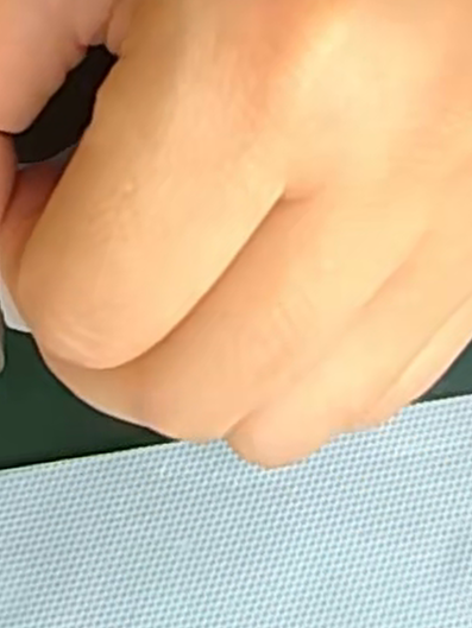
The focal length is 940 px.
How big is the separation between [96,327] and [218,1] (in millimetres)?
40

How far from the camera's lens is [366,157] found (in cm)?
10.0

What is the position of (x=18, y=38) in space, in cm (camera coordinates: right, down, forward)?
(-3.0, -3.8, 12.7)

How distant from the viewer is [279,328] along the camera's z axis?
4.43 inches

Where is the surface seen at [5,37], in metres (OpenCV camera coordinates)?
(-0.031, -0.038, 0.127)

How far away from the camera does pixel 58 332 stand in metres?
0.113

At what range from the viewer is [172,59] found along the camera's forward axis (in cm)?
9.6

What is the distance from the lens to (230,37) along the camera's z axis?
93 millimetres

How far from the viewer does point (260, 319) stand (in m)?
0.112

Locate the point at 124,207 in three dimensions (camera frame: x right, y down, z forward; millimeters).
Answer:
(-12, -12, 101)

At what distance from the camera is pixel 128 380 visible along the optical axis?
0.120m

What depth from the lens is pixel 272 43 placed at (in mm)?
92

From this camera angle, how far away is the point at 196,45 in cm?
9.4
